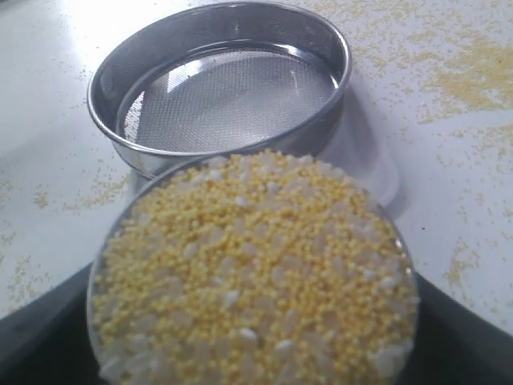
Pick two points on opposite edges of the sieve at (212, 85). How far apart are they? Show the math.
Physical size: about 20.0 cm
Edge pixels: (87, 103), (350, 67)
Size in pixels = sqrt((350 - 87)^2 + (103 - 67)^2) = 265 px
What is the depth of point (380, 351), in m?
0.07
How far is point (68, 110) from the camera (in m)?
0.42
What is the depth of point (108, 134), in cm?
27.4
